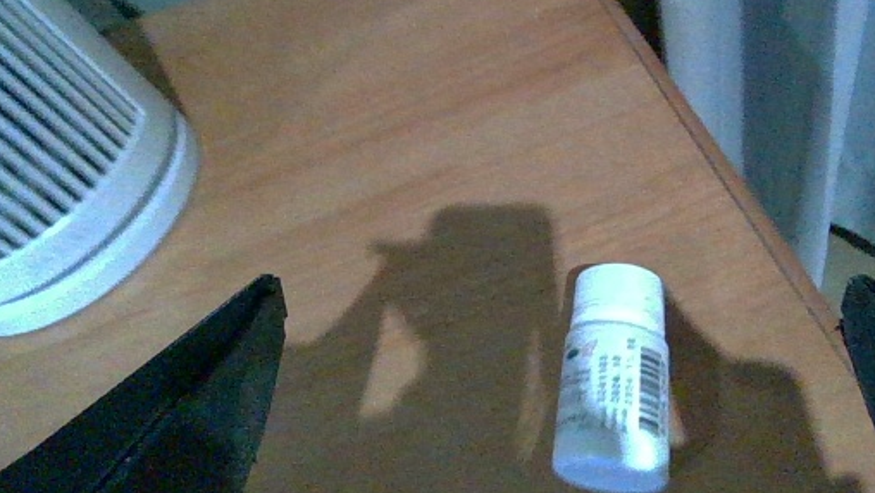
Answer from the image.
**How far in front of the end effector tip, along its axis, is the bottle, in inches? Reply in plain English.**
Looks like 1.8 inches.

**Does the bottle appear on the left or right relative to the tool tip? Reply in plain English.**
Going by the photo, right.

